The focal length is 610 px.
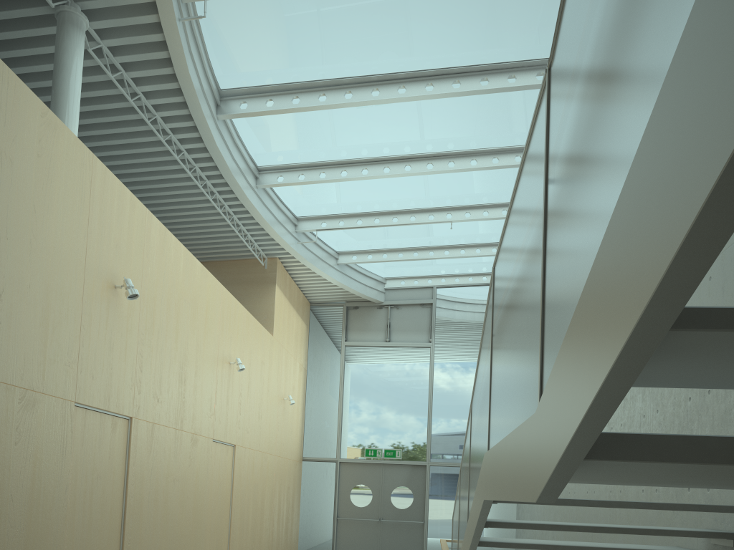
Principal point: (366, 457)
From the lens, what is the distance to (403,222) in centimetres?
1017

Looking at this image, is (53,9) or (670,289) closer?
(670,289)

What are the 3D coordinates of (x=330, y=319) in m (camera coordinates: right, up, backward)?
(-0.81, 3.10, -13.71)

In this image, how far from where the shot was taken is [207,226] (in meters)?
9.52

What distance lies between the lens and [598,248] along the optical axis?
1.06 metres

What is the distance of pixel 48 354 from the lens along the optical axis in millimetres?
4525

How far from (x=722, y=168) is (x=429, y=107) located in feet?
25.6

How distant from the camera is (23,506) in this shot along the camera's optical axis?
431 centimetres

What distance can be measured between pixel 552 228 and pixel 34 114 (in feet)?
14.1

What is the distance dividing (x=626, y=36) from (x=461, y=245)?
1129 centimetres

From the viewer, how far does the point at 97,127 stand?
675cm

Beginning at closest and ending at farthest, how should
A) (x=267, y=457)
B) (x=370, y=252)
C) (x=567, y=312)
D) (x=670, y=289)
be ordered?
(x=670, y=289) < (x=567, y=312) < (x=267, y=457) < (x=370, y=252)

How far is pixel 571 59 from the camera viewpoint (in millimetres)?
1435

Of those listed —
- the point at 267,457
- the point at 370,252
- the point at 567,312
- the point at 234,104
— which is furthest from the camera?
the point at 370,252

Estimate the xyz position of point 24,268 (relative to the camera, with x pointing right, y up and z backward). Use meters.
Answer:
(-2.38, 1.31, -4.23)

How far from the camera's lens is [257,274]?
10848 mm

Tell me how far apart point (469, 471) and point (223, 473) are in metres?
4.76

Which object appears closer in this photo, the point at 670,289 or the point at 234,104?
the point at 670,289

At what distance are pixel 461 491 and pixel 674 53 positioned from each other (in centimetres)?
526

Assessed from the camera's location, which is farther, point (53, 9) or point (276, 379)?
point (276, 379)

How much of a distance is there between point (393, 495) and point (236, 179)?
7.42 m

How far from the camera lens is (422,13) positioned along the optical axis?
583cm

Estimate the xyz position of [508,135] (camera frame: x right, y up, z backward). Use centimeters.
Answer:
(185, 421, -798)
